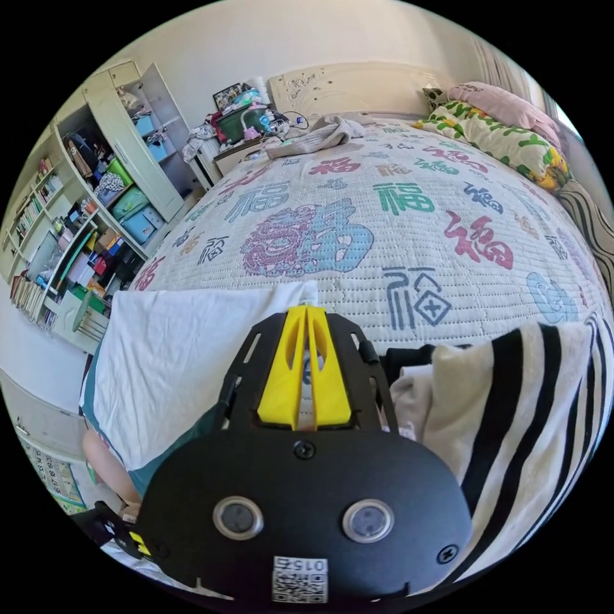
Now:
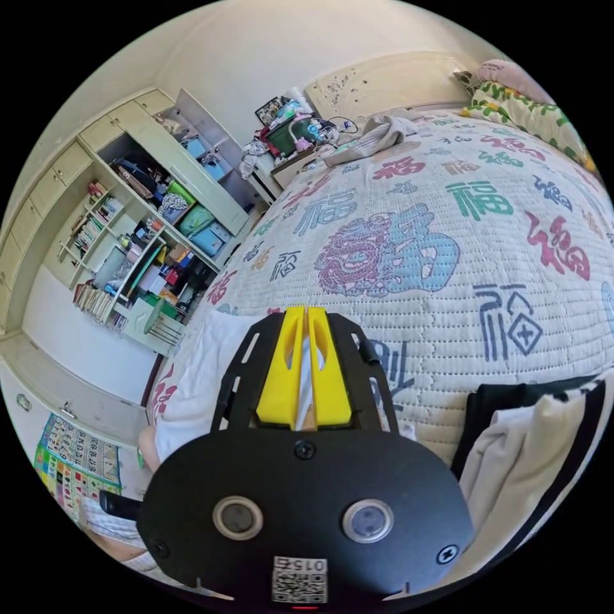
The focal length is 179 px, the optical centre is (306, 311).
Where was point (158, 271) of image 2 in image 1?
[87, 260]
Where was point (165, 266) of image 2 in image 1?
[94, 254]
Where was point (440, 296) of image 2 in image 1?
[351, 276]
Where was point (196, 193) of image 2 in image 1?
[135, 174]
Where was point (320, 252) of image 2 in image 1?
[247, 238]
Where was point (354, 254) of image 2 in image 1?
[277, 239]
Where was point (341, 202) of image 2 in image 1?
[275, 192]
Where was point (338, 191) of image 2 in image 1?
[274, 182]
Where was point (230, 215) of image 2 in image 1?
[165, 200]
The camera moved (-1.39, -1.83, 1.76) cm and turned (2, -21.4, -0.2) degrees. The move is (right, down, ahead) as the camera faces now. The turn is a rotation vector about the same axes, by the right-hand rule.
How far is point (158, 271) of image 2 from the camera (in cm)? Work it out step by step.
In image 1: (87, 260)
Lens distortion: too large to triangulate
Estimated depth ≈ 174.4 cm
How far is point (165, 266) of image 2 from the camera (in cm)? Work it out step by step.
In image 1: (94, 254)
Lens distortion: too large to triangulate
Estimated depth ≈ 180.8 cm
